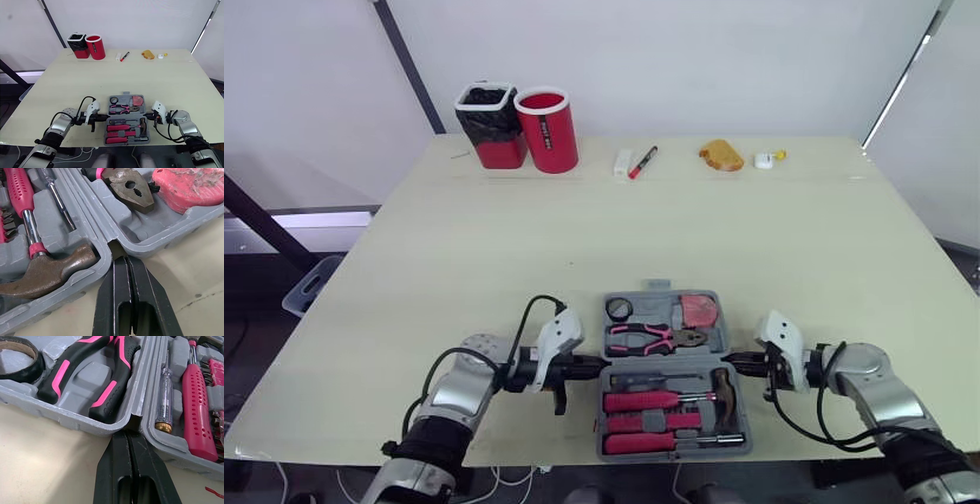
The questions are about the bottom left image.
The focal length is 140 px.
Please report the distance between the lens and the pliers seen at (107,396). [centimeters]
approximately 8.7 cm
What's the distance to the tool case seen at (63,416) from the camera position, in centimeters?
approximately 7.3 cm
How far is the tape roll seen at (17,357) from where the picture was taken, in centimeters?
approximately 9.9 cm
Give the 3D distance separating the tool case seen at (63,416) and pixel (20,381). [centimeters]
approximately 4.2 cm
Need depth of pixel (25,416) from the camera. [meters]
approximately 0.097 m
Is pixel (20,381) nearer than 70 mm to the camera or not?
no
